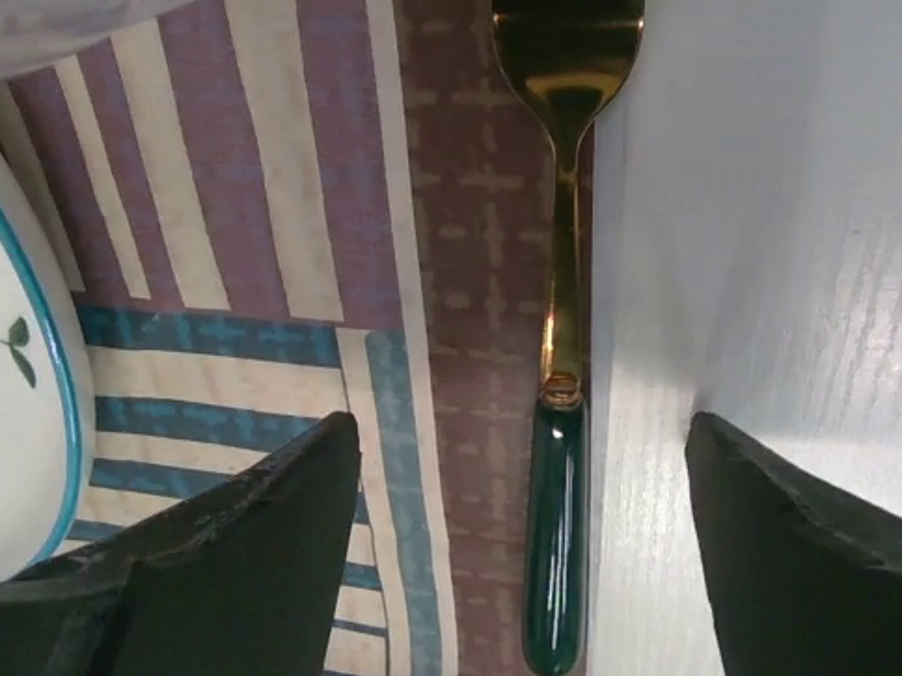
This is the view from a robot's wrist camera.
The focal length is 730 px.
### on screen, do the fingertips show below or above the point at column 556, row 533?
The fingertips appear above the point at column 556, row 533 in the photo.

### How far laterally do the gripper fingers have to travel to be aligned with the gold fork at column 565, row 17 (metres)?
It comes to 0.007m right.

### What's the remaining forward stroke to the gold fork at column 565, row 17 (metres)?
That'd be 0.030m.

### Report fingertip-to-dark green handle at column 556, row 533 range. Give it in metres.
It measures 0.030m.

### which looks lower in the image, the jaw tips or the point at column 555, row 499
The point at column 555, row 499 is lower in the image.

